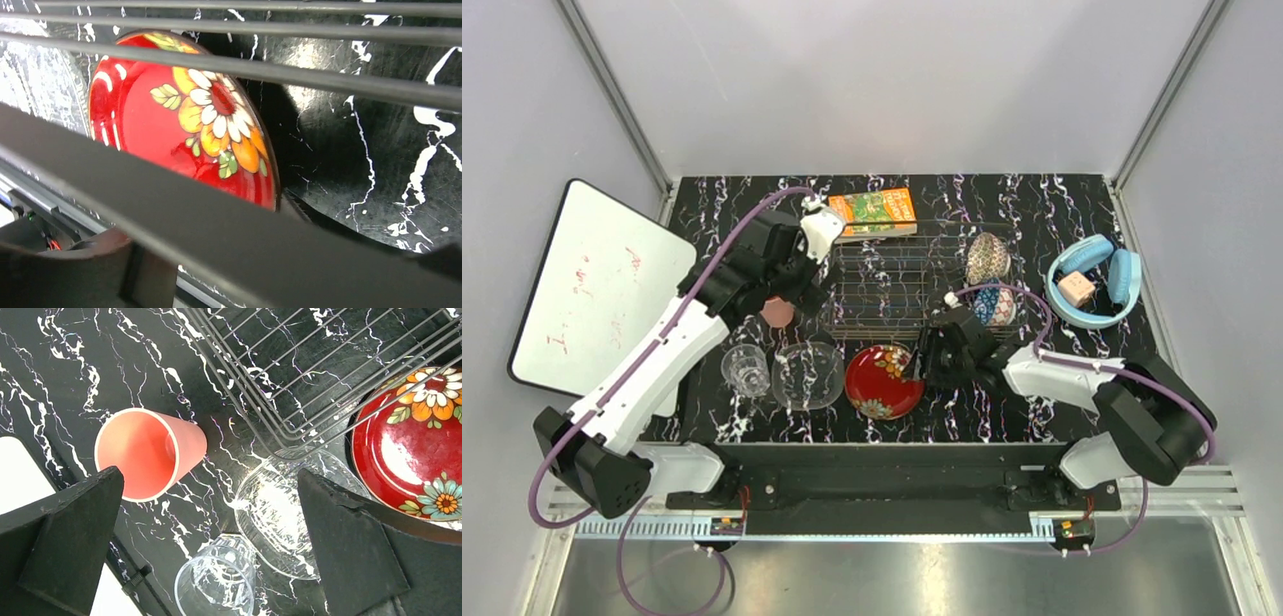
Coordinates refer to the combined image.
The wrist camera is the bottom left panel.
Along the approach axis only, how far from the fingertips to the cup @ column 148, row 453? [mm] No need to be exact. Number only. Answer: 137
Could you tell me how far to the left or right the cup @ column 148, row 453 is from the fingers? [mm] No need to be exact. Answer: 80 left
